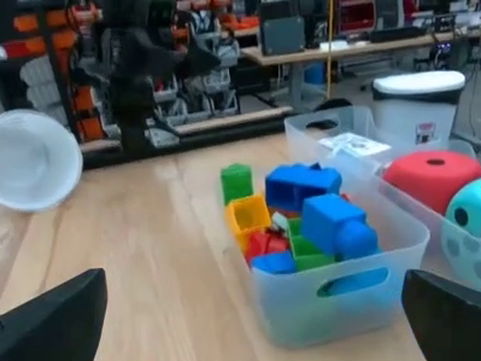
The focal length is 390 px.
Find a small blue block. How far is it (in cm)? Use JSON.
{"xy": [271, 261], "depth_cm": 31.6}
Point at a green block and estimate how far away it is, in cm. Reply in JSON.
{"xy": [236, 174], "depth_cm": 39.5}
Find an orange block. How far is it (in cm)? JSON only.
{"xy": [247, 216], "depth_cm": 40.2}
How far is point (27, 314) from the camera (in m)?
0.075
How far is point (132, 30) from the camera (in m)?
0.525
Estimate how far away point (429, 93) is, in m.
2.039
